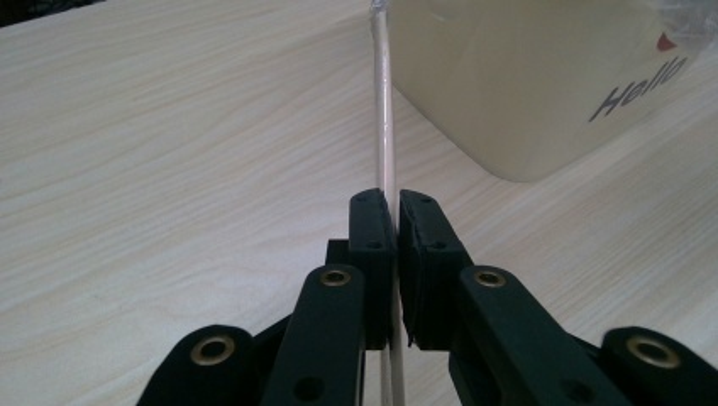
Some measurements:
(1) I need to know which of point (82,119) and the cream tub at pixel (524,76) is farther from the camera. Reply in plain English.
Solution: From the camera's viewpoint, the farther of point (82,119) and the cream tub at pixel (524,76) is point (82,119).
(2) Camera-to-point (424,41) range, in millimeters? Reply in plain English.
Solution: Seen from the camera, point (424,41) lies at a depth of 211 mm.
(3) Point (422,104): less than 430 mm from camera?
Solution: Yep.
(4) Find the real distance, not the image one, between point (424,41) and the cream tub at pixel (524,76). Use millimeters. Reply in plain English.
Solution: The actual distance between point (424,41) and the cream tub at pixel (524,76) is close to 70 mm.
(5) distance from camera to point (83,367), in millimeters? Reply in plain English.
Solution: Point (83,367) lies at roughly 163 mm from the camera.
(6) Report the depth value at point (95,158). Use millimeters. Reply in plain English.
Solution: From the lens, point (95,158) is about 237 mm away.
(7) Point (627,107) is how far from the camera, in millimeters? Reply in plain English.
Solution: The estimated depth of point (627,107) from the camera is 202 mm.
